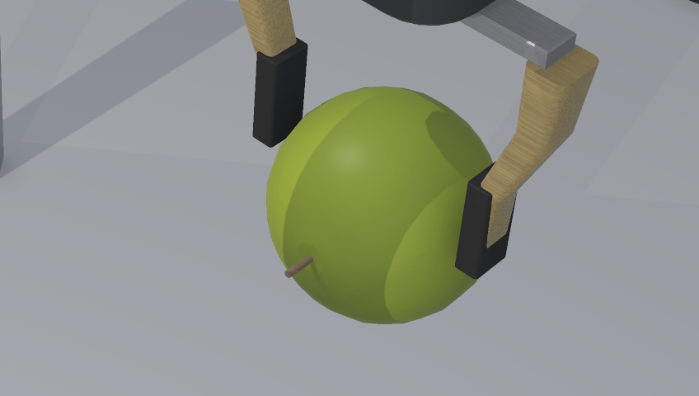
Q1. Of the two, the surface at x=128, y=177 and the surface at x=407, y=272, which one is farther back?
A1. The surface at x=128, y=177.

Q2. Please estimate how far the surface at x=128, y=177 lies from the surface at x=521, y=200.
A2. Around 467 millimeters, point to point.

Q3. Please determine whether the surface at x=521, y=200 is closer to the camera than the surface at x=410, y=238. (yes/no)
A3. no

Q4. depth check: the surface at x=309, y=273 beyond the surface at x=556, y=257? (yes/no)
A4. no

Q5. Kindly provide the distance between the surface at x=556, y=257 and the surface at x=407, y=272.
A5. Close to 1615 millimeters.

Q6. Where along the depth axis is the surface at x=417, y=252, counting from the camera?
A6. Roughly 561 millimeters from the viewpoint.

